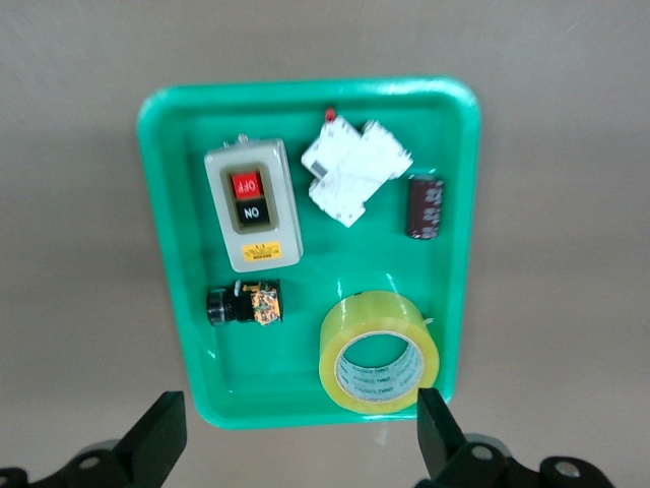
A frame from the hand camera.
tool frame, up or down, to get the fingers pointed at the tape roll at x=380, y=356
down

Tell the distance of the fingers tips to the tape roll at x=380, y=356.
26.4 cm

